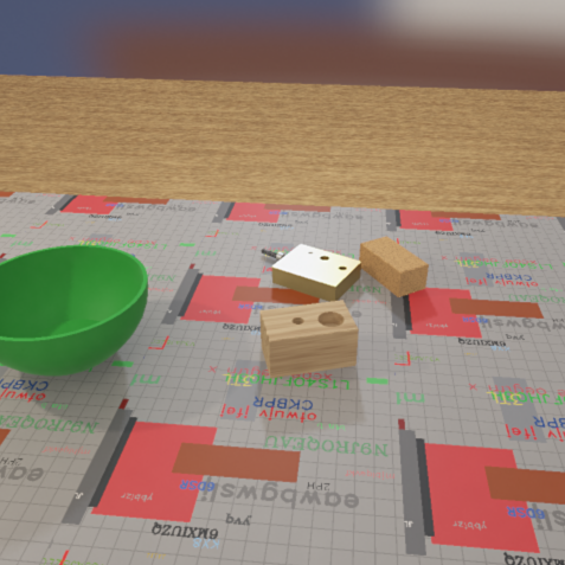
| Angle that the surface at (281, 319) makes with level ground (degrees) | 0° |
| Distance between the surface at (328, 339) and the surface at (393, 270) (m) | 0.13 m |
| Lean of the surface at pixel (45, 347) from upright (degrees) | 5° |
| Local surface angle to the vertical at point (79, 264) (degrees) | 14° |
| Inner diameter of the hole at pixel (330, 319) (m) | 0.02 m |
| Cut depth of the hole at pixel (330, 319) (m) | 0.01 m |
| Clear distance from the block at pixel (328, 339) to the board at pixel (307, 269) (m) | 0.05 m |
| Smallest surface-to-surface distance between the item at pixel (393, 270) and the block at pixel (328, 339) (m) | 0.08 m |
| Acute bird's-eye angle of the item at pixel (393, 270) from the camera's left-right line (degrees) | 62° |
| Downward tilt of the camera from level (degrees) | 32° |
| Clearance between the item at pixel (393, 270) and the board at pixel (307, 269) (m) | 0.01 m |
